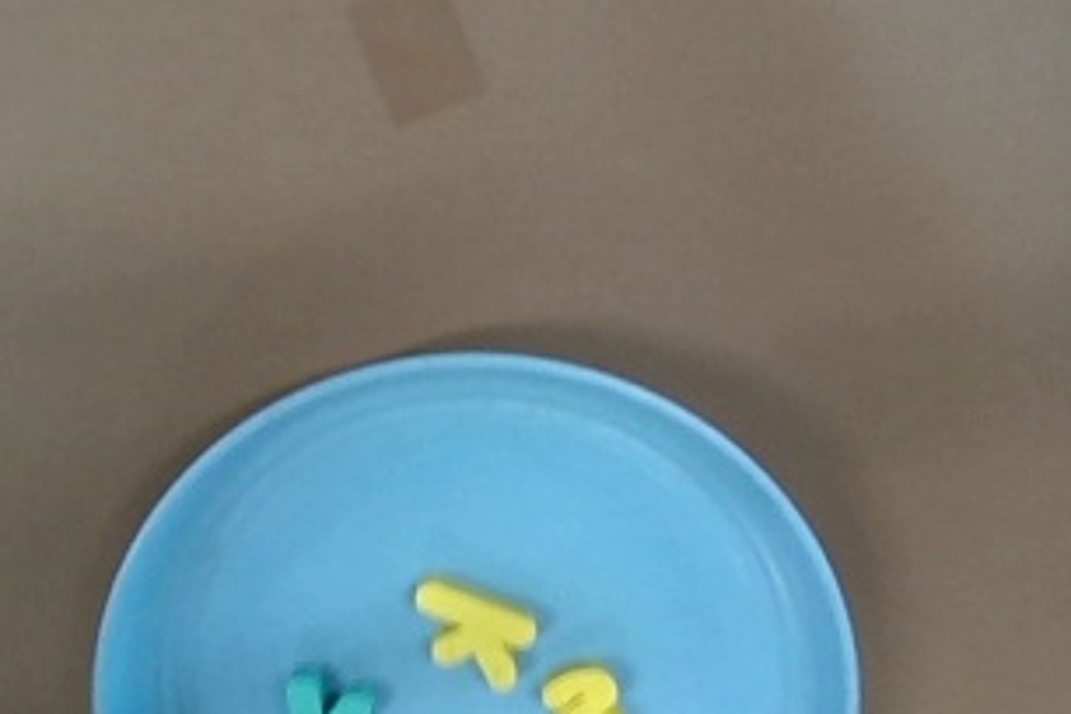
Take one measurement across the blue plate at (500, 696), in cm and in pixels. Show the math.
Actual size ≈ 19.8 cm
Opposite edges: (96, 696), (859, 696)
Apparent size = 859 - 96 = 763 px
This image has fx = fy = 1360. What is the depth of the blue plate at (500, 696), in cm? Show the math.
Depth = focal length * actual size / apparent size = 1360 * 19.8 / 763 = 35.3 cm
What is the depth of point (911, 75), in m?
0.32
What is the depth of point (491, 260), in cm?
33.6
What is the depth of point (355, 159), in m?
0.33
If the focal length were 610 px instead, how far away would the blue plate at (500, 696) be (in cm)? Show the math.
Depth = focal length * actual size / apparent size = 610 * 19.8 / 763 = 15.8 cm
